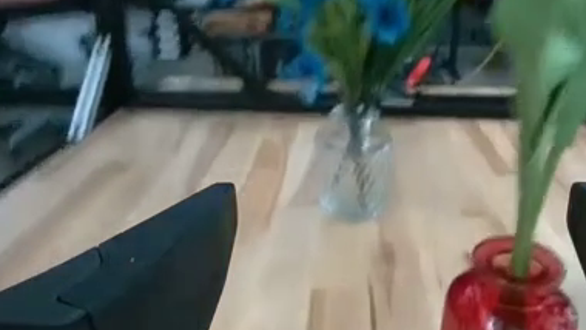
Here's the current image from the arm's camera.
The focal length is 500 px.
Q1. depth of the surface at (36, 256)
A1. That's 44.9 cm.

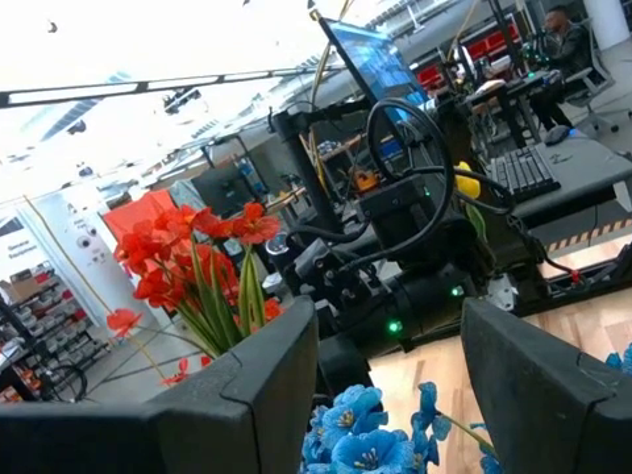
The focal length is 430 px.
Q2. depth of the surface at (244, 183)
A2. That's 447.3 cm.

